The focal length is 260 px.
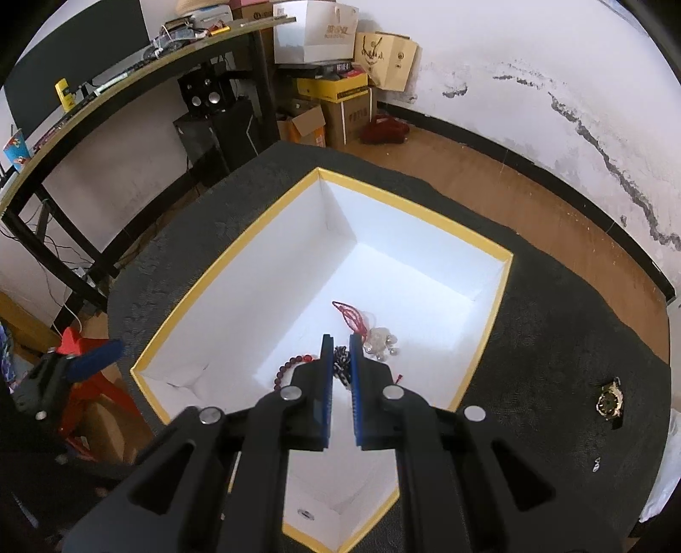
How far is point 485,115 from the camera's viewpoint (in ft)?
3.449

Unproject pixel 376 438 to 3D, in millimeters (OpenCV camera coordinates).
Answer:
(10, 46, 65)

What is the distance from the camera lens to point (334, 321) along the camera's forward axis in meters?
0.308

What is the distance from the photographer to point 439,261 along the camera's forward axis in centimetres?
29.1

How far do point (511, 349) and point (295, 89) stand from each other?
1428 millimetres

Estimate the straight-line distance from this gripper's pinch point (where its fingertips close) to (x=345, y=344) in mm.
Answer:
168

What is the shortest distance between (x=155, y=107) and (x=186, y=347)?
3.887ft

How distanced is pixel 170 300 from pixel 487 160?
1.576 metres

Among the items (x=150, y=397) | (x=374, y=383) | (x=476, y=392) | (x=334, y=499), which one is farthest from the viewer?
(x=476, y=392)

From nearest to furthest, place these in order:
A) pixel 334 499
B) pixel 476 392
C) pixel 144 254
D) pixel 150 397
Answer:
pixel 150 397 < pixel 334 499 < pixel 476 392 < pixel 144 254

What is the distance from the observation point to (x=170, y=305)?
333mm

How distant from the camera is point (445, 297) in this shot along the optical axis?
311 millimetres

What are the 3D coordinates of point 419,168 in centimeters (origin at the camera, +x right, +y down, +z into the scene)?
(38.0, -54.4, 116.5)

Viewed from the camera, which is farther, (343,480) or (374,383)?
(343,480)

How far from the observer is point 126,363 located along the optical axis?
0.928ft

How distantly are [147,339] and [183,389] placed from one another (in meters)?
0.127

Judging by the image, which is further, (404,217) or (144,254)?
(144,254)

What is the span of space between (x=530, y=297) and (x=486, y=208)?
88.0cm

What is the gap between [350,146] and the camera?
1.283 metres

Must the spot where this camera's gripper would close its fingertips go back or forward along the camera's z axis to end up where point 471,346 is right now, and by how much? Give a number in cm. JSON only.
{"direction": "forward", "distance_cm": 7.6}

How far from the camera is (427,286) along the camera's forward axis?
32.2cm

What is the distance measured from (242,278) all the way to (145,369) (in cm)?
14.8

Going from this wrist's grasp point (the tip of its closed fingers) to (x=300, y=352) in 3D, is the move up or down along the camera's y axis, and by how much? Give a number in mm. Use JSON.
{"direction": "down", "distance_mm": 49}

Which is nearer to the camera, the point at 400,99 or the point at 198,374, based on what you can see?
the point at 198,374

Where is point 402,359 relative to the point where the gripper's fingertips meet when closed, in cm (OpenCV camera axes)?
(6.7, 5.4, 15.0)

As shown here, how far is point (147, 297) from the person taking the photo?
34.2 cm

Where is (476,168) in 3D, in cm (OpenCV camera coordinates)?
(71.6, -59.1, 116.9)
